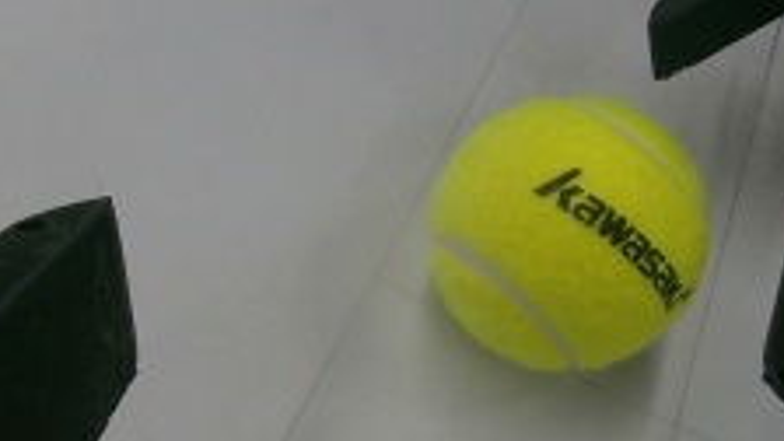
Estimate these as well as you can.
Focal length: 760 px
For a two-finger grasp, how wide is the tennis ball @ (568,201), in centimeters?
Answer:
It's about 6cm across.
